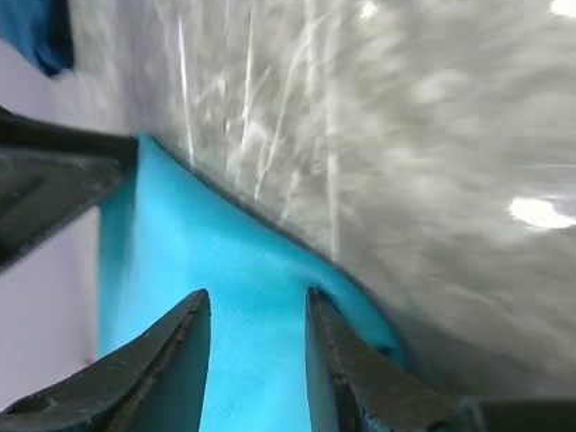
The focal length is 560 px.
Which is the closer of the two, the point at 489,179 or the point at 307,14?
the point at 489,179

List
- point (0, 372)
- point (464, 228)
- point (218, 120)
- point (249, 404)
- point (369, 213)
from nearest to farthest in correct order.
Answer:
point (464, 228), point (369, 213), point (249, 404), point (218, 120), point (0, 372)

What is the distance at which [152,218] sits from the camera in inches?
9.02

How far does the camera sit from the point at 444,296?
4.36 inches

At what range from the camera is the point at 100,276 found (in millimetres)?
322

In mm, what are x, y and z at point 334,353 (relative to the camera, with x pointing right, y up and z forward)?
(8, -24, 97)

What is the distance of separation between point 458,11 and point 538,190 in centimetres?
3.4

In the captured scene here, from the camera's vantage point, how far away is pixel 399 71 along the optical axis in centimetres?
11.1

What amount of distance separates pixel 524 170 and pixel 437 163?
20 millimetres

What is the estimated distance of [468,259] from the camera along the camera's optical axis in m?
0.103

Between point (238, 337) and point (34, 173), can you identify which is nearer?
point (238, 337)

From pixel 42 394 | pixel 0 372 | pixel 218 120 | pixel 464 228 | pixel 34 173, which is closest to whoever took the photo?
pixel 42 394

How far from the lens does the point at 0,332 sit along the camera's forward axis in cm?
75.2

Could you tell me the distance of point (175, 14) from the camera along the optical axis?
8.74 inches

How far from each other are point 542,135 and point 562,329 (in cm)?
3.1

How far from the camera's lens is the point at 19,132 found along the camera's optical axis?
0.924ft

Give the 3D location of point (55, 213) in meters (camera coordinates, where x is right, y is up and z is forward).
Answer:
(-0.108, 0.001, 0.254)

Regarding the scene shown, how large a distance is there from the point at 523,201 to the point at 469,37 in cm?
2.9

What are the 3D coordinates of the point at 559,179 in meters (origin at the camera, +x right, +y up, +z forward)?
(0.041, 0.005, 0.084)

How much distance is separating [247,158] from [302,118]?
0.040m

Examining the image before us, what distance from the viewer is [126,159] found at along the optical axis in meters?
0.276

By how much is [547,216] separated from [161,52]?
202 millimetres

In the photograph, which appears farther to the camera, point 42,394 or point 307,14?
point 307,14
